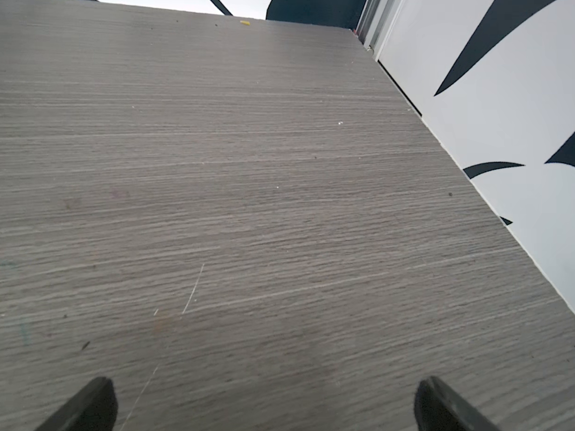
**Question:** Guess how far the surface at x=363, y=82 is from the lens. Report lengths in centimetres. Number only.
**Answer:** 34.6

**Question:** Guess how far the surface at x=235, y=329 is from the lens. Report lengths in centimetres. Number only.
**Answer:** 15.7

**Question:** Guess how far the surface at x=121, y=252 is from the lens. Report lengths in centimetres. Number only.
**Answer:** 16.5

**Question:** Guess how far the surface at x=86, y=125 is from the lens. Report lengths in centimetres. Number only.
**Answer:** 21.3

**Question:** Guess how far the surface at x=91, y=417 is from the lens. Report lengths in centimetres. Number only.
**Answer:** 7.6

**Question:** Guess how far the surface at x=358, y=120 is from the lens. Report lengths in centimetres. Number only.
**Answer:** 30.2

